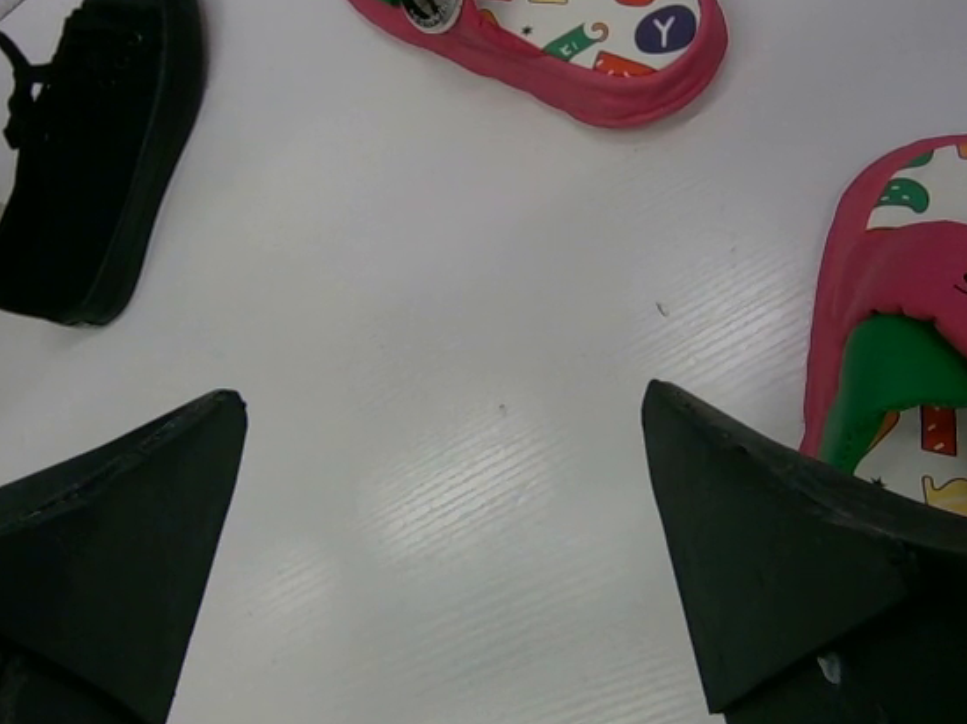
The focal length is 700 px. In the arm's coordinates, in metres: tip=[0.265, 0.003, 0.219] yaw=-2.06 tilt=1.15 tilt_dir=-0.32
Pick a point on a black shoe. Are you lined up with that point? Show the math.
Black shoe: pixel (101, 118)
Where the gripper would land if it went straight down: (602, 447)
Offset right in the image ~ -0.276 m
Offset up in the image ~ 0.197 m
Image right, in the arm's axes = (cos(yaw), sin(yaw)) = (cos(-2.06), sin(-2.06)) = (-0.470, -0.883)
Image up, in the arm's axes = (-sin(yaw), cos(yaw)) = (0.883, -0.470)
Move = offset right * image right + offset up * image up = -0.276 * (-0.470, -0.883) + 0.197 * (0.883, -0.470) = (0.304, 0.151) m
Target = tip + move = (0.265, 0.003) + (0.304, 0.151) = (0.569, 0.154) m
Distance to move = sqrt(0.304**2 + 0.151**2) = 0.339 m
Lined up (within 0.02 m)? 0.339 >= 0.02, so no
